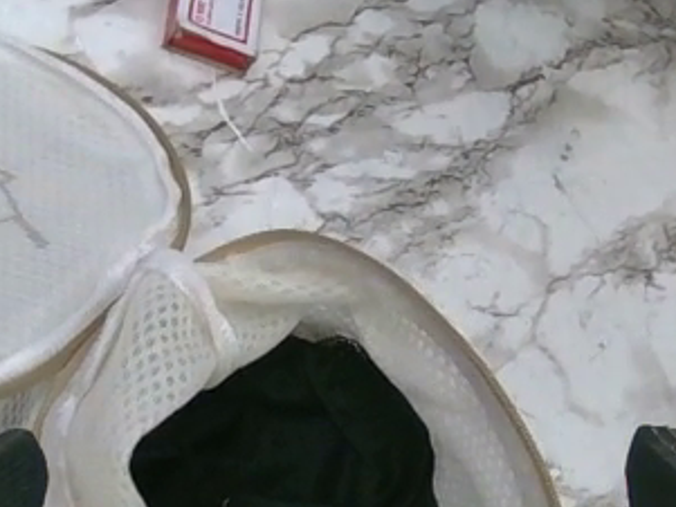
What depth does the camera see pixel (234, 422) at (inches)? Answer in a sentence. Pixel (234, 422) sits 13.8 in from the camera.
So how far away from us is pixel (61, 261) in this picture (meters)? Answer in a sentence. The distance from the camera to pixel (61, 261) is 0.325 m.
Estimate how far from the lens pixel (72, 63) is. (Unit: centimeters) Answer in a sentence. Along the camera's viewing axis, pixel (72, 63) is 36.7 cm out.
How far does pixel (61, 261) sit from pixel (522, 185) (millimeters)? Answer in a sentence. distance from pixel (522, 185) to pixel (61, 261) is roughly 254 mm
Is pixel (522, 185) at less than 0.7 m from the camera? yes
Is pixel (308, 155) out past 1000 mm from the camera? no
